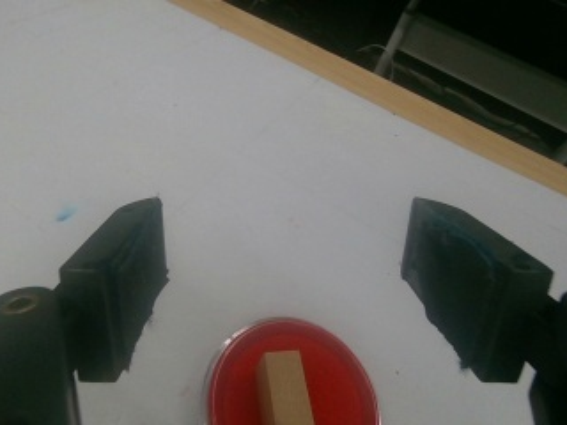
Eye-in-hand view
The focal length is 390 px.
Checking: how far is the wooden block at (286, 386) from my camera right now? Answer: 14.6 cm
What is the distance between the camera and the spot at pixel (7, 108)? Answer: 24.9 cm
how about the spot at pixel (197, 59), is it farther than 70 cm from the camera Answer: no
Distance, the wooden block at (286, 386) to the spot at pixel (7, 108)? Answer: 25.7 cm
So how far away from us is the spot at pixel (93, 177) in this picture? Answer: 23.1 cm
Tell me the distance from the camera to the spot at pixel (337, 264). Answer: 23.9 cm
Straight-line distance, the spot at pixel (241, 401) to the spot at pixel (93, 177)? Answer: 16.0 cm
